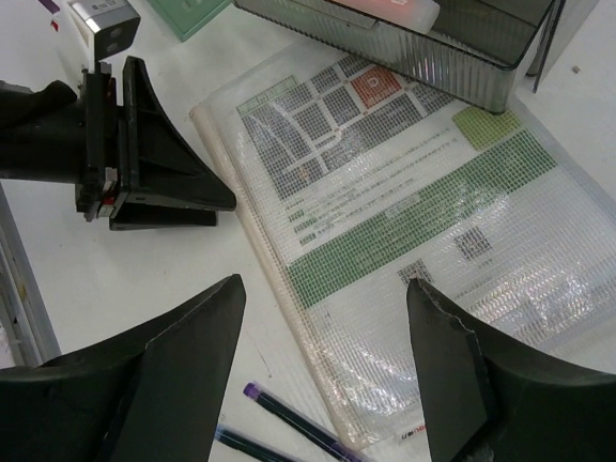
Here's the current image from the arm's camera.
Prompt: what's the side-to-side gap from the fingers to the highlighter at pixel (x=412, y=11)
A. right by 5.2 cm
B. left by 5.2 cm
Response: A

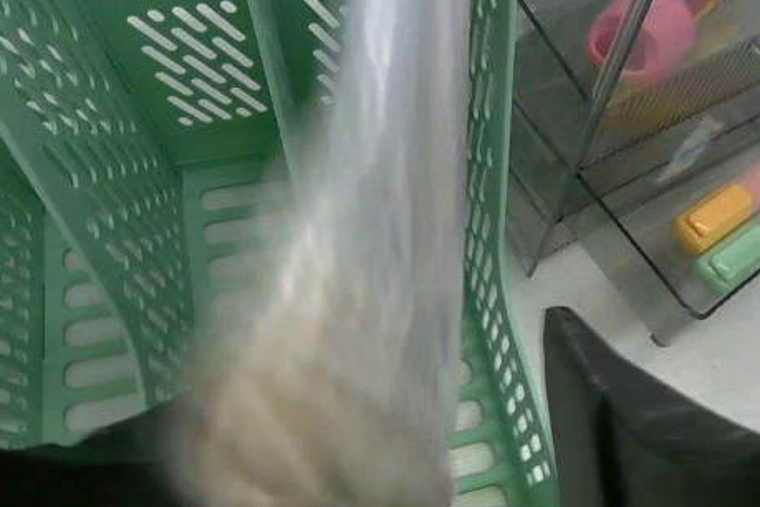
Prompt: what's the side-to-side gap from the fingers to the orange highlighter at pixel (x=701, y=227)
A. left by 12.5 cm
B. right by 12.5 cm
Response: B

